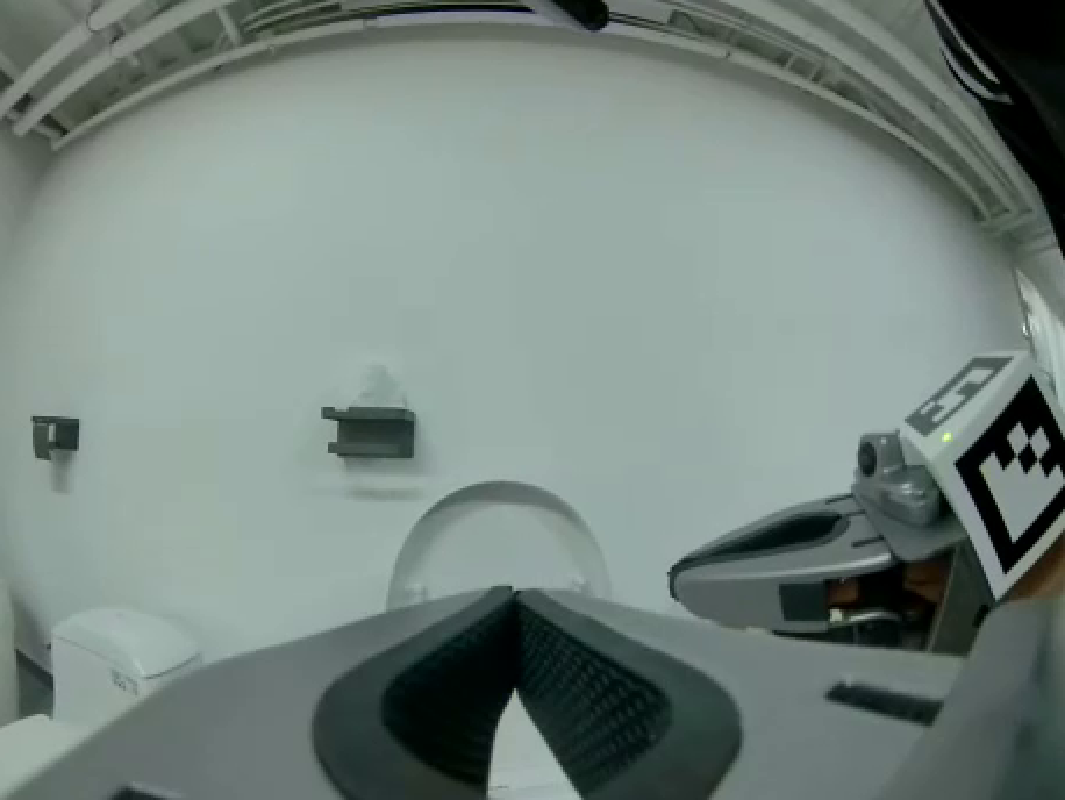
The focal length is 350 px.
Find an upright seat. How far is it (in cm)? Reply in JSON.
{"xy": [498, 531], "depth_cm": 56.6}
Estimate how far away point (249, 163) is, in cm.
80.1
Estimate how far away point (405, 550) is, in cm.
50.7
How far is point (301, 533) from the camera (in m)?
0.723
